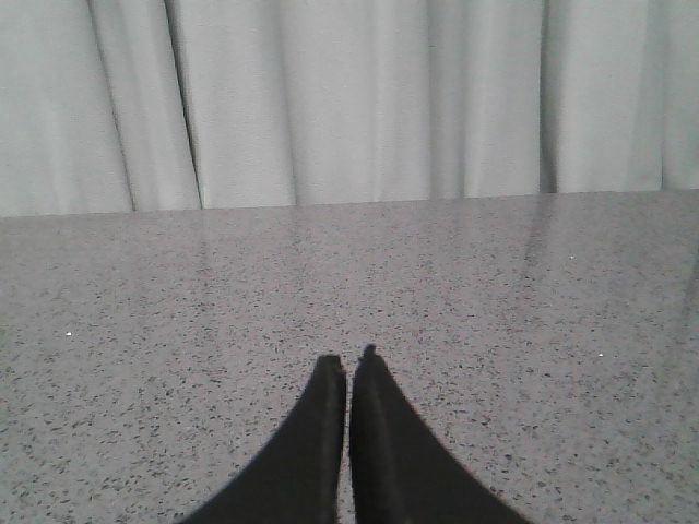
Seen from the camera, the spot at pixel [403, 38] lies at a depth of five hundred fifty-three millimetres.
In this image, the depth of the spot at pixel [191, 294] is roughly three hundred ninety-seven millimetres.
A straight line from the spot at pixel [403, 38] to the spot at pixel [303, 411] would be five hundred twenty-five millimetres long.
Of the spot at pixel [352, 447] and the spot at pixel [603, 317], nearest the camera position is the spot at pixel [352, 447].
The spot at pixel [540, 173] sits six hundred sixty-six millimetres from the camera.
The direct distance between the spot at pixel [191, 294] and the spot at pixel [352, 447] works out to three hundred twelve millimetres.
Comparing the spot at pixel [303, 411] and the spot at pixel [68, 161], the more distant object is the spot at pixel [68, 161].
